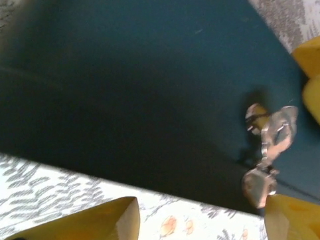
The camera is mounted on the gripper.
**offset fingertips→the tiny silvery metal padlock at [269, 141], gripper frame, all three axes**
Right by 0.025 m, then up by 0.019 m, then forward by 0.013 m

